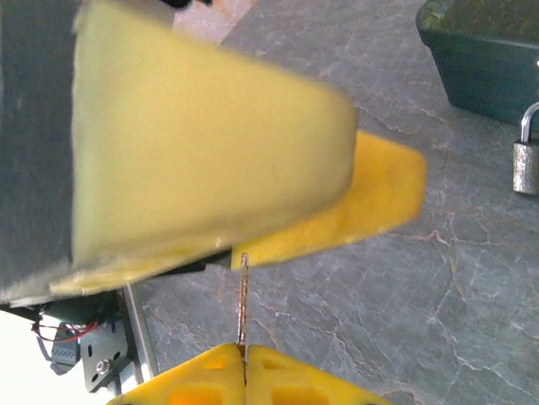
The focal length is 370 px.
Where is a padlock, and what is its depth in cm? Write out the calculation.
Position in the image: (530, 152)
Endpoints: (530, 106), (530, 193)
Apparent size = 193 - 106 = 87 px
Actual size ≈ 4.8 cm
Distance = focal length * actual size / apparent size = 370 * 4.8 / 87 = 20.4 cm
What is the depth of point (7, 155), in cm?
6.8
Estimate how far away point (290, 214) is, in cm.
5.1
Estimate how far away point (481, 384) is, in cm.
18.5
